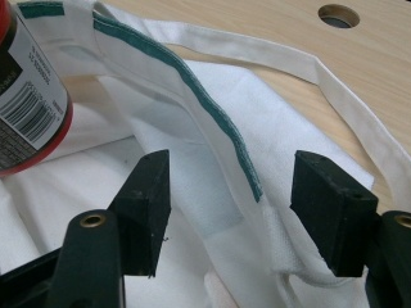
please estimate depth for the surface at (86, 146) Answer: 22.5 cm
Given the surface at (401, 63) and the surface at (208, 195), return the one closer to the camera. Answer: the surface at (208, 195)
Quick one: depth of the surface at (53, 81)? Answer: 12.9 cm
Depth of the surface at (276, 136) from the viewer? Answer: 17.1 cm
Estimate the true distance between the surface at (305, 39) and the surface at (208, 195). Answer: 24.7 cm
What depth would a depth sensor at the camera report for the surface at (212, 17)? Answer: 33.0 cm
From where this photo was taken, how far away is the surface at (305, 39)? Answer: 31.2 cm
